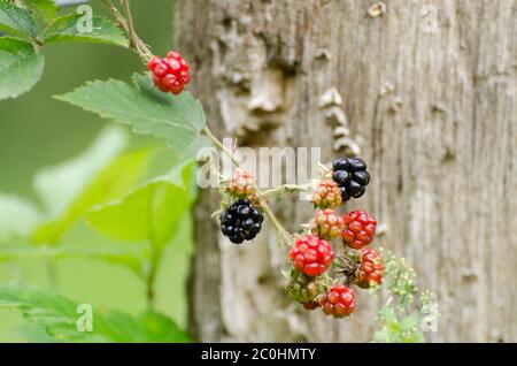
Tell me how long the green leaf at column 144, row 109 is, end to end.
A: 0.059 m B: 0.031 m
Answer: A
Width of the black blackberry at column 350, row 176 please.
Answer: 0.016 m
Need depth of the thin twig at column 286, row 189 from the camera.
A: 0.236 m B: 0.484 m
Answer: B
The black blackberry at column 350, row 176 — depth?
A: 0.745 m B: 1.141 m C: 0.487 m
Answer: C
